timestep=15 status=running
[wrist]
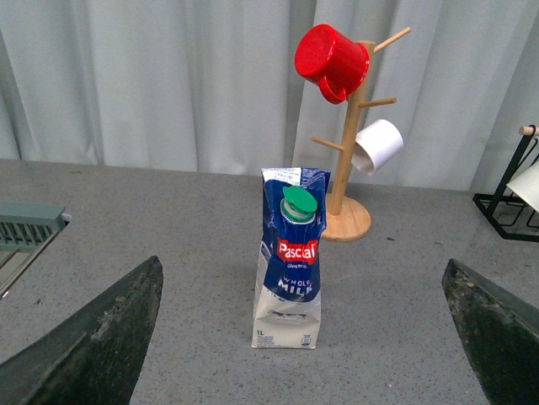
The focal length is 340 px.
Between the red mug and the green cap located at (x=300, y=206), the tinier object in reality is the green cap.
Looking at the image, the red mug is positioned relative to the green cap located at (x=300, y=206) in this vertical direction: up.
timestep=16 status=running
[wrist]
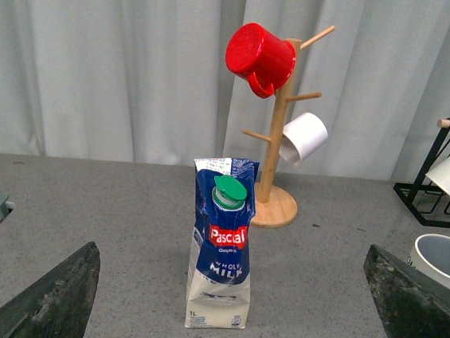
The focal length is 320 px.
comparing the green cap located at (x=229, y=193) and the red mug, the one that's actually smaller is the green cap.
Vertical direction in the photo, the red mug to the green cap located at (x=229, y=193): down.
